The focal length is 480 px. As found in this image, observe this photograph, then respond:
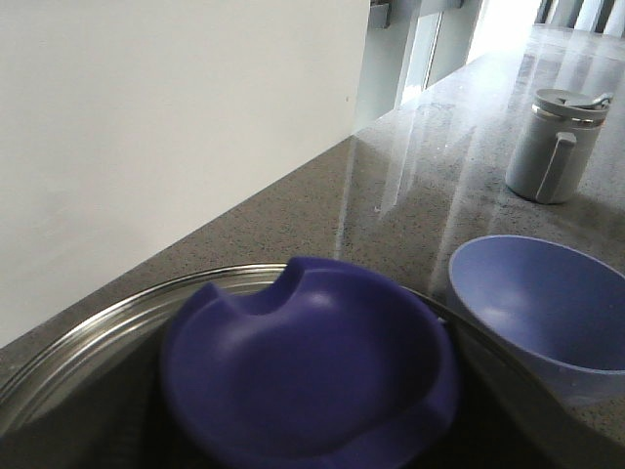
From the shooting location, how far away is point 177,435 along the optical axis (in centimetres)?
8.3

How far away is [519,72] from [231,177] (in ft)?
3.20

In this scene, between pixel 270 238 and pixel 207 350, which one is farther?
pixel 270 238

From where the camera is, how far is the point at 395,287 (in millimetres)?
113

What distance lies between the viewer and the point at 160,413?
3.40 inches

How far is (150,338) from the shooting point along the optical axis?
96mm

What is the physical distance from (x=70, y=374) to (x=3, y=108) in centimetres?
19.5

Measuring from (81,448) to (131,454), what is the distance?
14 millimetres

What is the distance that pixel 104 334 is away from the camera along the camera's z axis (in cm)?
16.7

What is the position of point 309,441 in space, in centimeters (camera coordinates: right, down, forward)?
(-0.1, 4.2, 9.1)

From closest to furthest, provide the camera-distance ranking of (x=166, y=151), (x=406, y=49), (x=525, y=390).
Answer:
1. (x=525, y=390)
2. (x=166, y=151)
3. (x=406, y=49)

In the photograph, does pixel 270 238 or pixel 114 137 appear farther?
pixel 270 238

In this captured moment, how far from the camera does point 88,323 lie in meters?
0.17

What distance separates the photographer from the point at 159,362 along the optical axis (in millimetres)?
90

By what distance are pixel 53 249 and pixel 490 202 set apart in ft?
1.59

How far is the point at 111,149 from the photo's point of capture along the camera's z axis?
0.36 m

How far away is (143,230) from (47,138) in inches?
4.92

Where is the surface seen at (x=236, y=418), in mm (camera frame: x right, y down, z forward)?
(-14, 38, 91)

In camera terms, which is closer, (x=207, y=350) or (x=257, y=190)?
(x=207, y=350)

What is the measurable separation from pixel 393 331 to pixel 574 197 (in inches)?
24.70

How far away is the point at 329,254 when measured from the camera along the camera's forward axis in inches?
18.60

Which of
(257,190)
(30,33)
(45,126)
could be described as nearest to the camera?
(30,33)

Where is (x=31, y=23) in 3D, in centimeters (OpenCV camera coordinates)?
(-16.1, -10.9, 27.8)
